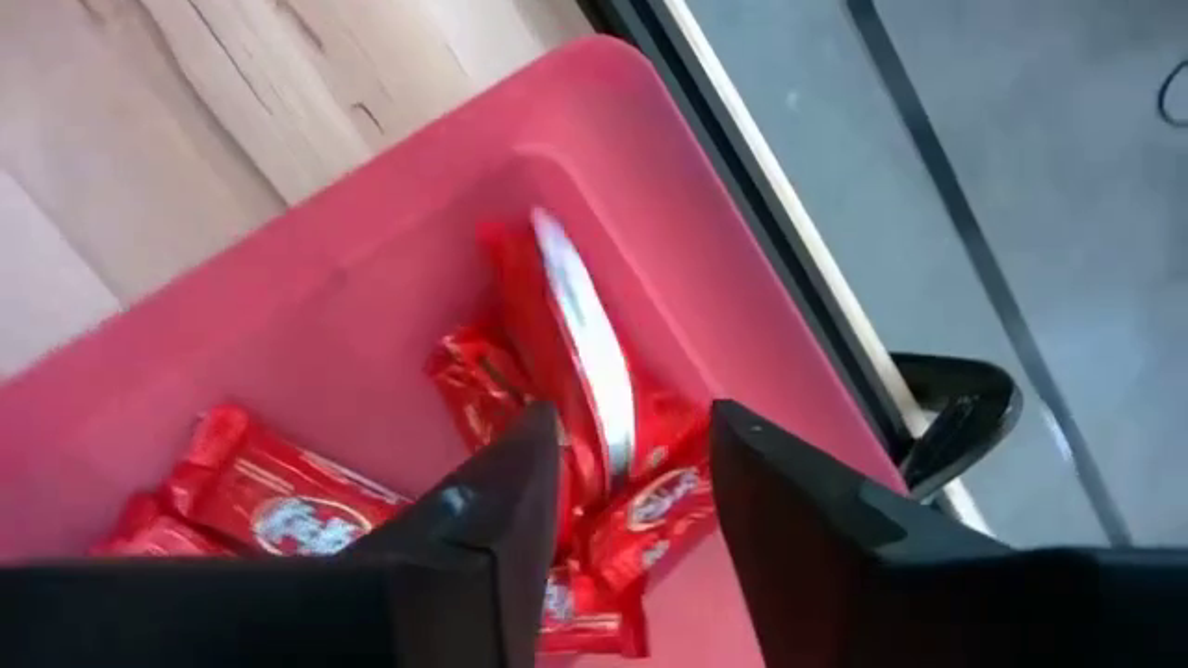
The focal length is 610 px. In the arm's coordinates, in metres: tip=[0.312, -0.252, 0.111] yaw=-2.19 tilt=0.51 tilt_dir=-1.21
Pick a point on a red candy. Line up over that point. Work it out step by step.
Red candy: at (253, 488)
Spot straight below the gripper: (524, 397)
Gap right in the image: about -0.084 m
Gap up in the image: about -0.027 m
Image right, in the arm's axes = (cos(yaw), sin(yaw)) = (cos(-2.19), sin(-2.19)) = (-0.580, -0.814)
Image up, in the arm's axes = (-sin(yaw), cos(yaw)) = (0.814, -0.580)
Move = gap right * image right + gap up * image up = -0.084 * (-0.580, -0.814) + (-0.027) * (0.814, -0.580) = (0.027, 0.084) m
Target = tip + move = (0.312, -0.252) + (0.027, 0.084) = (0.339, -0.168) m
Distance to move = sqrt(0.027^2 + 0.084^2) = 0.088 m
Lined up before the move (within 0.02 m)? 0.088 >= 0.02, so no
